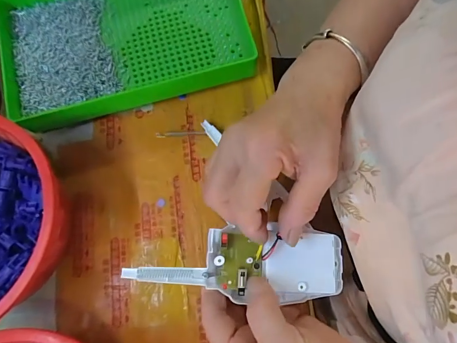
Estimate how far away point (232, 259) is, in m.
0.239
